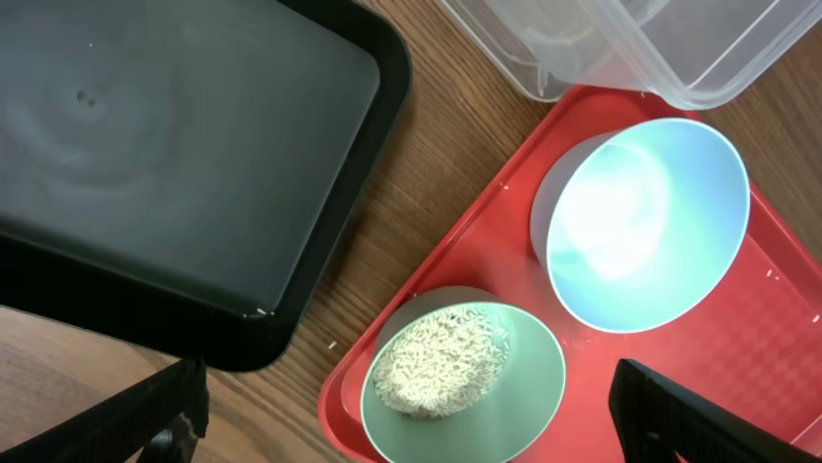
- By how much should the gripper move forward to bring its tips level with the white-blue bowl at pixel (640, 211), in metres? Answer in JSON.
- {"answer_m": 0.175}
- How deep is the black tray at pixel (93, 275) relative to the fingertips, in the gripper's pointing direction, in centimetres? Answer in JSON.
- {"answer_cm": 11.7}
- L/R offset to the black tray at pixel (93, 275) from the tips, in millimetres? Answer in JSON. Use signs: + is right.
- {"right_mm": -170}
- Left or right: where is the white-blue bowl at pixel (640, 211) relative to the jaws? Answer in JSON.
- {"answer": "right"}
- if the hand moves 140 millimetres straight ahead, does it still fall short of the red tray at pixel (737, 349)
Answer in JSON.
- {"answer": true}
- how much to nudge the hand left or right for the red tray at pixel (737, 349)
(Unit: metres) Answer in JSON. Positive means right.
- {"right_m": 0.255}
